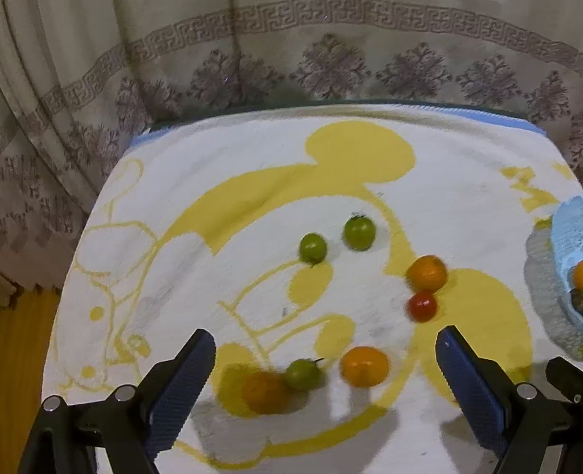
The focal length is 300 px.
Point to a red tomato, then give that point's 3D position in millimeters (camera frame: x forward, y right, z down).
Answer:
[422,306], at (249, 121, 65)

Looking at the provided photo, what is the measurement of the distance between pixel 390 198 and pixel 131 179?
1.271 feet

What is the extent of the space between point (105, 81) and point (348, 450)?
2.095 feet

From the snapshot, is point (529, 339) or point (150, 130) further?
point (150, 130)

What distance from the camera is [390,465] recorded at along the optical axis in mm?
192

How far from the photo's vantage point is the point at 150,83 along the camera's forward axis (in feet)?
1.489

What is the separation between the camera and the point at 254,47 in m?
0.404

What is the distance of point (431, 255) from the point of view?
0.296 metres

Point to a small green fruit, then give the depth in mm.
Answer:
[302,374], 233 mm

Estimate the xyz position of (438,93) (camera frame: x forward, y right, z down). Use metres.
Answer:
(0.465, 0.270, -0.277)

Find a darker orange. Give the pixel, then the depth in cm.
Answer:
(265,392), 22.0 cm

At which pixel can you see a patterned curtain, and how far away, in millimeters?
[328,28], 384 millimeters

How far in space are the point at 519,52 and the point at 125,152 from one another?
0.747 meters

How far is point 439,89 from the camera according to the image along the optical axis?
455 millimetres

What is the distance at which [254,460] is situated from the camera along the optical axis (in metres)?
0.210

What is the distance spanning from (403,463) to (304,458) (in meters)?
0.089

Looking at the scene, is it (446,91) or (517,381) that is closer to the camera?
(517,381)

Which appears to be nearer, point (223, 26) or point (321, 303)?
point (321, 303)

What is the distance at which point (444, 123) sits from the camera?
15.69 inches

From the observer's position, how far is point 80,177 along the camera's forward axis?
1.643ft

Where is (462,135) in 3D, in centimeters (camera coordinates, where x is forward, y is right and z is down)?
(38.6, 26.2, -16.3)
